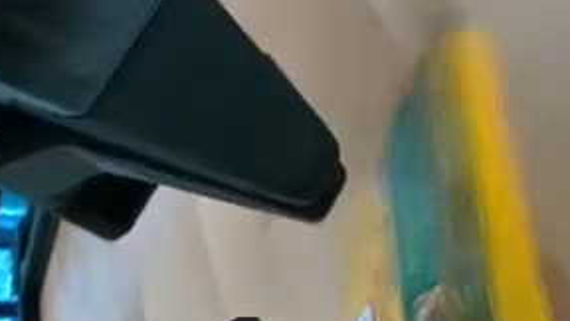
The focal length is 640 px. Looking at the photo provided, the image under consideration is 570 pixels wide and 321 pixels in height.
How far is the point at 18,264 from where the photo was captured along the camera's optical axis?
697 millimetres

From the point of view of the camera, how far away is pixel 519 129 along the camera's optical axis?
144mm

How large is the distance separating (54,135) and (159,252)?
0.775 feet

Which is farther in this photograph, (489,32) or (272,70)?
(489,32)

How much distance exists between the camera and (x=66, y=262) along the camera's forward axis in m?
0.588

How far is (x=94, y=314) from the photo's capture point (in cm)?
48.2

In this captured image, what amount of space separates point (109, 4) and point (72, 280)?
1.623 ft

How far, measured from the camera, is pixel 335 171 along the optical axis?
4.14 inches

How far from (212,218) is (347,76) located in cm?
11.6

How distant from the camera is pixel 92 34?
0.102 meters

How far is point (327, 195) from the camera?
10.8 centimetres

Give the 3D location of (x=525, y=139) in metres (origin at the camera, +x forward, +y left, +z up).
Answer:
(0.142, -0.054, 0.005)

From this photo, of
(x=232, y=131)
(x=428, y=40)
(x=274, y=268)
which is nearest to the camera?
(x=232, y=131)

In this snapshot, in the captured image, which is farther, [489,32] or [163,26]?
[489,32]

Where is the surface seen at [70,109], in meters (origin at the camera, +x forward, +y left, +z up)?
(0.100, 0.032, 0.007)

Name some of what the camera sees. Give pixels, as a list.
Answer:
- box (462, 278)

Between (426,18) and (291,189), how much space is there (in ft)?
0.323

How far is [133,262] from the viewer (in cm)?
40.1
